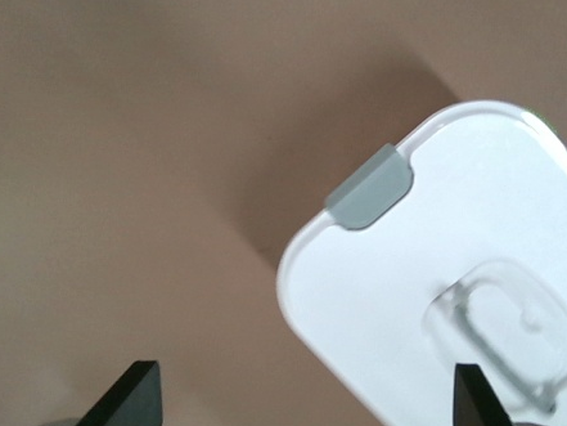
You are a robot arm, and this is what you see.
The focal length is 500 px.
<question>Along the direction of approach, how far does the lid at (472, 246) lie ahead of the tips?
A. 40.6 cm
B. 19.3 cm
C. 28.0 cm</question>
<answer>B</answer>
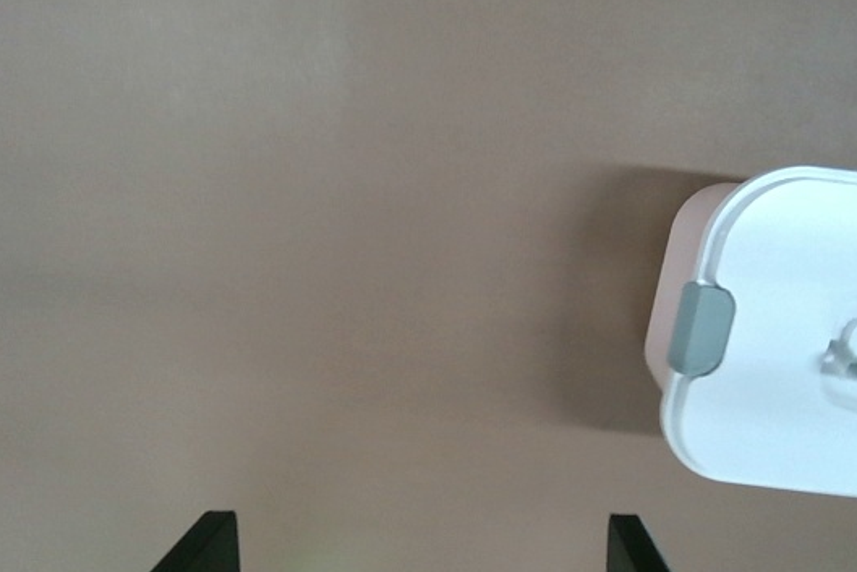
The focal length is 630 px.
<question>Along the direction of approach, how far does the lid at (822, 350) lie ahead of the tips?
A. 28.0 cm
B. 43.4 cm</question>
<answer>A</answer>
